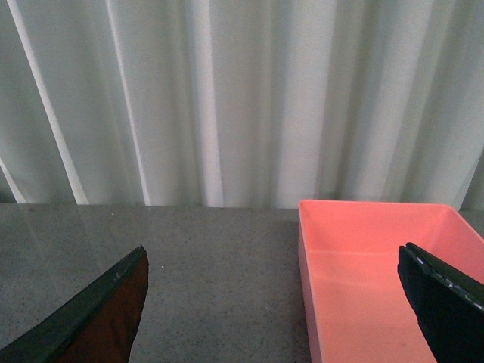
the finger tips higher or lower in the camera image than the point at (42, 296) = Higher
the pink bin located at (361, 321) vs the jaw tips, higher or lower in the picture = Lower
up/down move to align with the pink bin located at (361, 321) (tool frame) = Down: 300 mm
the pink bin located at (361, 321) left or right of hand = Right
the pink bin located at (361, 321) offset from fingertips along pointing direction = 188 mm
